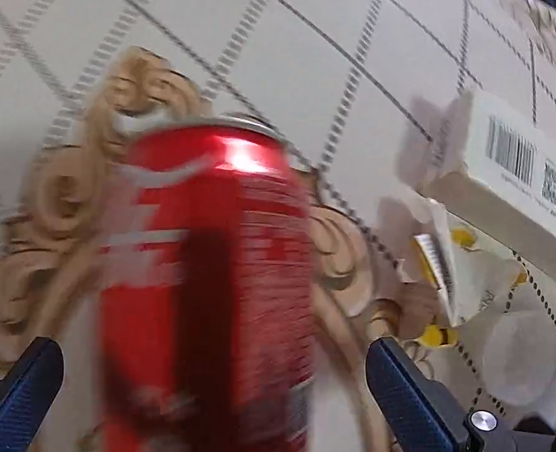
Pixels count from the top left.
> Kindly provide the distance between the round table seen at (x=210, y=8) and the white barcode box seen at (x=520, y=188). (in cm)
16.4 cm
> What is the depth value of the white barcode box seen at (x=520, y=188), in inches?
5.2 in
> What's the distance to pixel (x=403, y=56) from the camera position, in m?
0.175 m
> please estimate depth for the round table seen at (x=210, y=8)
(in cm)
16.5 cm
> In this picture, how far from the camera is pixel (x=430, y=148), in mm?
168 mm
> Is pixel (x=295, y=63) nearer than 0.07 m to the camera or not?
no
